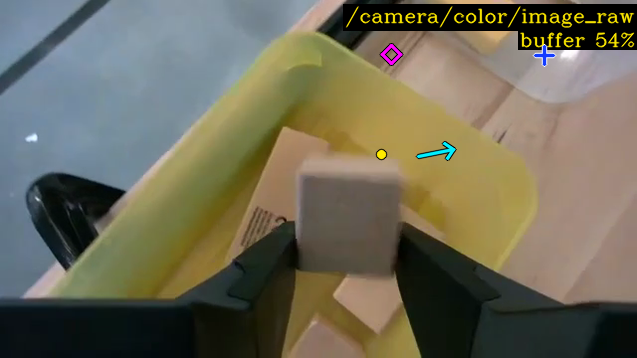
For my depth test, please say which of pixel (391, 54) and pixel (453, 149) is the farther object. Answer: That's pixel (391, 54).
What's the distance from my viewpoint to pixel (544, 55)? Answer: Around 20.4 cm.
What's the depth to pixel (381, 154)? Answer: Somewhere near 18.9 cm.
